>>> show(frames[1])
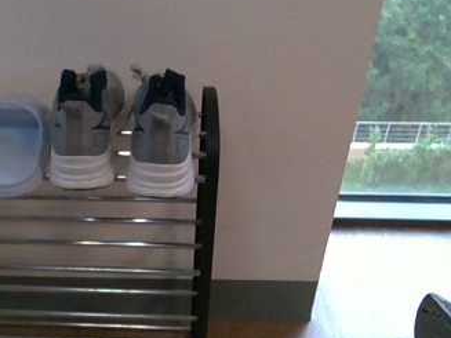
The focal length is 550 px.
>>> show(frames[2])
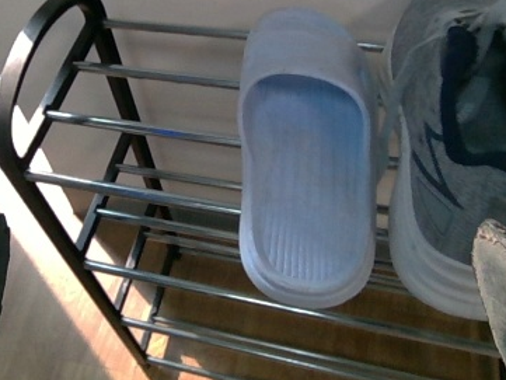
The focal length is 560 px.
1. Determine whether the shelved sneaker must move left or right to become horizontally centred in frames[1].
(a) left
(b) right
(b) right
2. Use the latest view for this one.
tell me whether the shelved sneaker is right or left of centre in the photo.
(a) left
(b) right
(b) right
